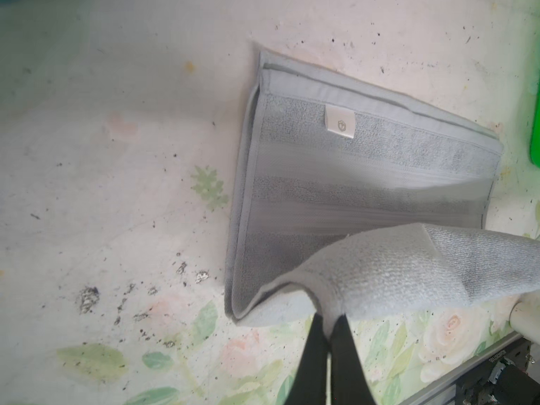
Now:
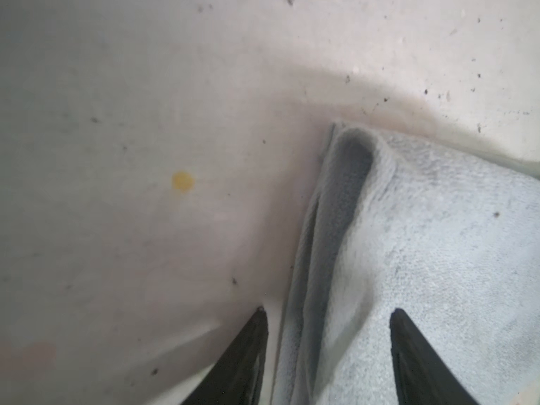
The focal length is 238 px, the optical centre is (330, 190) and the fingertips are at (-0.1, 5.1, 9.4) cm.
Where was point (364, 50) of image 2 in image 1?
[286, 13]
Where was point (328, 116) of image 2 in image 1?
[264, 46]
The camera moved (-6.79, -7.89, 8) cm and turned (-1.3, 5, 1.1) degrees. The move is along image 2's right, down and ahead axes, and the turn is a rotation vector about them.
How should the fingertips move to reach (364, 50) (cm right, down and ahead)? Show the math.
In image 1: (286, 13)
Lens distortion: small
With the camera's turn undone = (286, 13) rotated by (1.3, -5, -1.1) degrees = (260, 2)
Disparity in x = 260 - 364 = -104 px
Pixels from centre = 260 - 330 = -70 px
Depth = (focal length * move right - pixels from centre * move ahead) / disparity = (238 * (-6.79) - (-70) * 8) / (-104) = (-1616.02 - (-560)) / (-104) = -1056.02 / (-104) = 10.2 cm
Right of the camera ~ 1.5 cm
Down from the camera ~ -5.6 cm
Offset = (right, down, depth) - fingertips = (1.5, -5.6, 10.2) - (-0.1, 5.1, 9.4) = (1.6, -10.7, 0.8) cm
Would closing now pinch that exact spot? no
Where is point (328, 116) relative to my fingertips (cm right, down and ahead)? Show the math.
In image 1: (264, 46)
Lens distortion: small
With the camera's turn undone = (264, 46) rotated by (1.3, -5, -1.1) degrees = (237, 36)
Disparity in x = 237 - 328 = -91 px
Pixels from centre = 237 - 330 = -93 px
Depth = (focal length * move right - pixels from centre * move ahead) / disparity = (238 * (-6.79) - (-93) * 8) / (-91) = (-1616.02 - (-744)) / (-91) = -872.02 / (-91) = 9.6 cm
Right of the camera ~ -0.1 cm
Down from the camera ~ -2.8 cm
Offset = (right, down, depth) - fingertips = (-0.1, -2.8, 9.6) - (-0.1, 5.1, 9.4) = (0.0, -7.9, 0.2) cm
Would closing now pinch that exact spot? no
